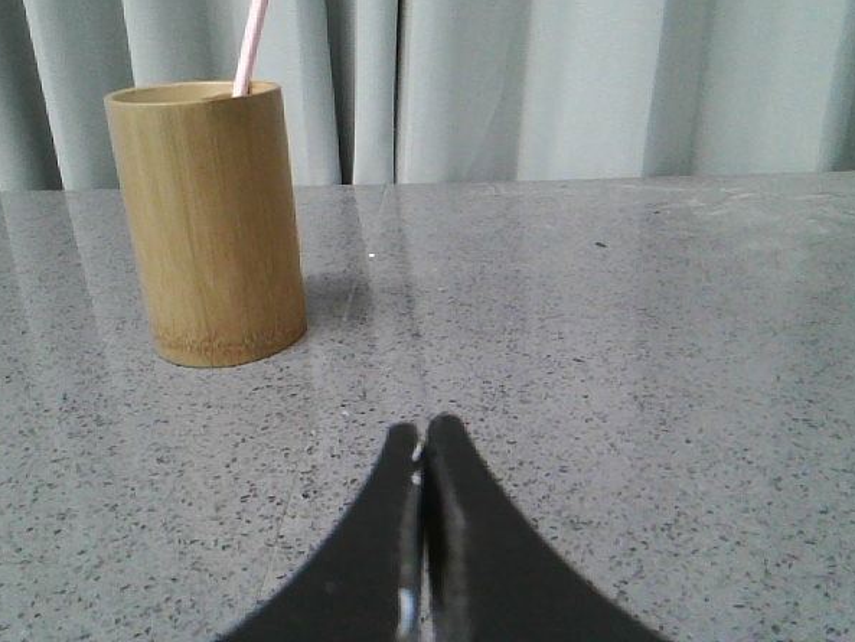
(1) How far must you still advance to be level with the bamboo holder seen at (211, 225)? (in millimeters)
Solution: Around 210 millimetres.
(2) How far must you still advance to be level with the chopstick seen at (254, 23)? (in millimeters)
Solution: Around 292 millimetres.
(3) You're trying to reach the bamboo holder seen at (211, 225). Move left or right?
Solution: Left.
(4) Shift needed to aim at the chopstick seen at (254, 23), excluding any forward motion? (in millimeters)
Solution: Left by 91 millimetres / up by 65 millimetres.
